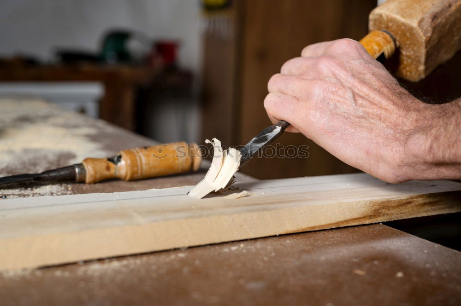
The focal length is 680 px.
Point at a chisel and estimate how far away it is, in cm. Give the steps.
Position in the image: (270, 133)
Opposite edges: (240, 159), (391, 34)
Size in the image = sqrt((391 - 240)^2 + (159 - 34)^2) = 196 px
Actual size: about 18.0 cm
Distance = focal length * actual size / size in the image = 680 * 18.0 / 196 = 62.4 cm
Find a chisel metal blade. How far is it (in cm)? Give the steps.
Position in the image: (262, 141)
Opposite edges: (239, 167), (286, 121)
Size in the image = sqrt((286 - 239)^2 + (167 - 121)^2) = 66 px
Actual size: about 5.5 cm
Distance = focal length * actual size / size in the image = 680 * 5.5 / 66 = 56.7 cm
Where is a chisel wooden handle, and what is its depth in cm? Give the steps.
Position in the image: (144, 163)
Opposite edges: (78, 179), (201, 154)
Size in the image = sqrt((201 - 78)^2 + (179 - 154)^2) = 126 px
Actual size: about 11.3 cm
Distance = focal length * actual size / size in the image = 680 * 11.3 / 126 = 61.0 cm
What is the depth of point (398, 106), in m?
0.541
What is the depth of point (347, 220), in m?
0.523
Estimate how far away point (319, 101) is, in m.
0.570
